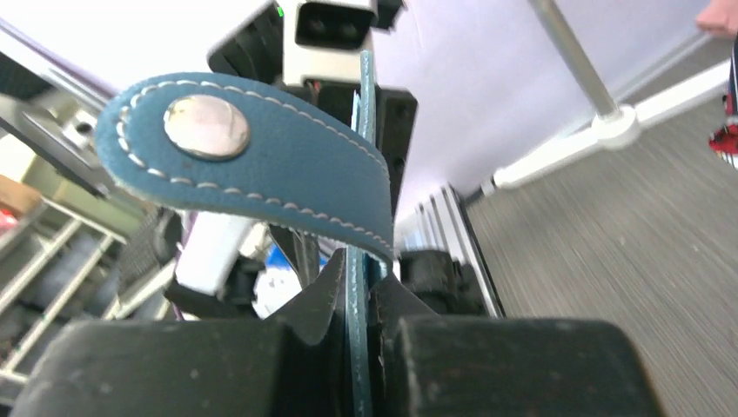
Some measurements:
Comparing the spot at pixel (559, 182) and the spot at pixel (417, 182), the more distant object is the spot at pixel (417, 182).
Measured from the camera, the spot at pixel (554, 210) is 542 millimetres away.
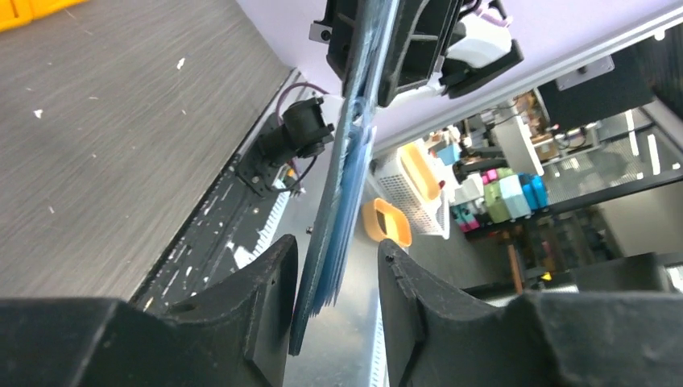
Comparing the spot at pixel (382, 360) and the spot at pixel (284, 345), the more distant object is the spot at pixel (382, 360).
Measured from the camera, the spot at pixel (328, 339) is 622 millimetres away.
